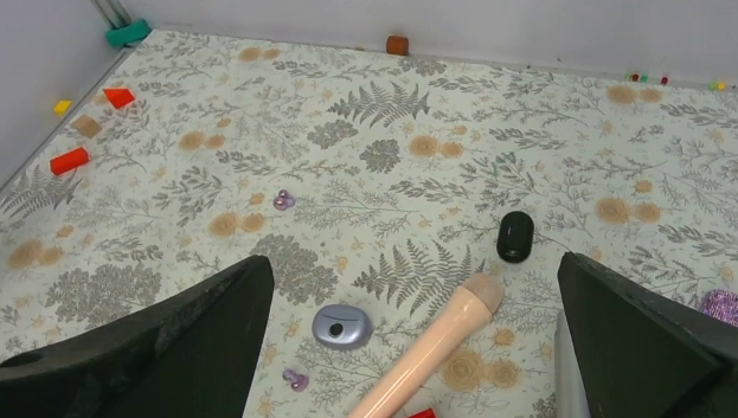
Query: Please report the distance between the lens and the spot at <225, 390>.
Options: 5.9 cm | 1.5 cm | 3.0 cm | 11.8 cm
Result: 11.8 cm
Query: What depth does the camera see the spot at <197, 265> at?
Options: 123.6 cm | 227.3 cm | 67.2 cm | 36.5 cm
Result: 67.2 cm
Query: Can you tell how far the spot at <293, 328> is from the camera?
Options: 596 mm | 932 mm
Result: 596 mm
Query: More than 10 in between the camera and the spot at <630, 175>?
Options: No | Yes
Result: Yes
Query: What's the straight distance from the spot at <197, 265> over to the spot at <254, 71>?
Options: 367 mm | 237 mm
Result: 367 mm
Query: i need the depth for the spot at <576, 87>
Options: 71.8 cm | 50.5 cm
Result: 71.8 cm
